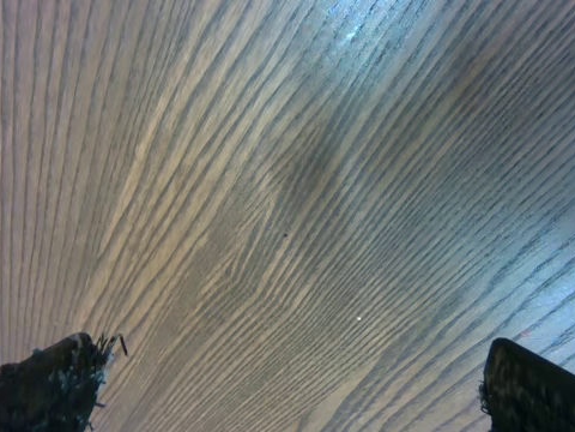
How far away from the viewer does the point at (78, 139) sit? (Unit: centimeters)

21.5 cm.

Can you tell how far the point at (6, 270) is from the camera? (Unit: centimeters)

29.6 cm.

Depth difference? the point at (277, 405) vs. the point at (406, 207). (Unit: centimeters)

8.5 cm.

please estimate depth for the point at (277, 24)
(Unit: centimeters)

15.2 cm.

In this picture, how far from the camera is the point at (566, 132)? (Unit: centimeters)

13.1 cm.

